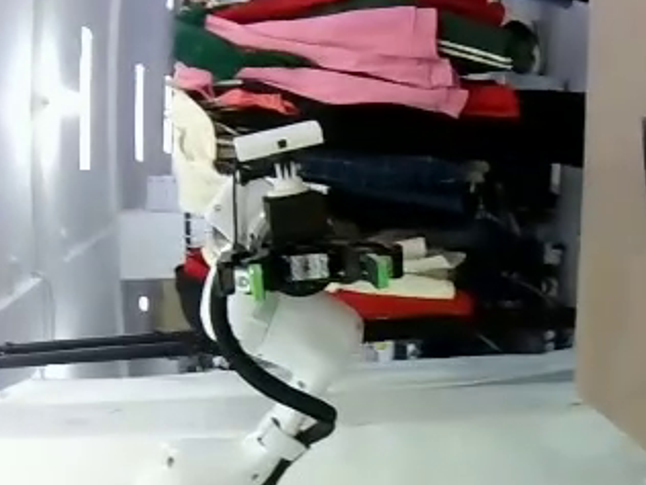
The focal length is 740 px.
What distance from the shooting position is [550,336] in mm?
2779

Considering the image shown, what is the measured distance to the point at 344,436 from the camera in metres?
1.92

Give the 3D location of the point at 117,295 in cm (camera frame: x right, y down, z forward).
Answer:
(-170.2, 40.4, 597.4)

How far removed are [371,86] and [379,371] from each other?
0.95 metres

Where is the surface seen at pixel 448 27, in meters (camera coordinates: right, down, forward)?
(0.292, -0.527, 1.741)

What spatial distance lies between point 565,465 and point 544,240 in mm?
1468

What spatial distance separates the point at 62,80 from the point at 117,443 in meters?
3.11

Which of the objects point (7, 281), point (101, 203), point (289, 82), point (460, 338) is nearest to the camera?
point (289, 82)

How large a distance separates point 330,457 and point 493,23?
1.20 metres

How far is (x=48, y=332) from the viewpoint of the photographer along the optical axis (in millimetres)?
4150

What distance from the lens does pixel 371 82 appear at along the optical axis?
72.13 inches

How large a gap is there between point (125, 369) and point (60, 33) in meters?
2.67

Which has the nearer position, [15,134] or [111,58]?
[15,134]

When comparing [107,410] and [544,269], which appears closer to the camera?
[107,410]

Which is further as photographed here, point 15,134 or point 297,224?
point 15,134

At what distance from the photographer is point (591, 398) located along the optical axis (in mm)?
936

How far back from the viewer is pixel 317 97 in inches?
72.71

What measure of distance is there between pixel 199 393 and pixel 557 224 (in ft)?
5.99

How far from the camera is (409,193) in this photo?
196.9 centimetres

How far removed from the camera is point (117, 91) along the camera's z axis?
5811mm

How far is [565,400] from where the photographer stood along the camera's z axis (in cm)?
205.7

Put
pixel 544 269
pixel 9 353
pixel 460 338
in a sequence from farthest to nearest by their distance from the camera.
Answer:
1. pixel 544 269
2. pixel 460 338
3. pixel 9 353

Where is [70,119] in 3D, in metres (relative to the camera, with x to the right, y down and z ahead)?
(-1.625, -0.811, 4.564)
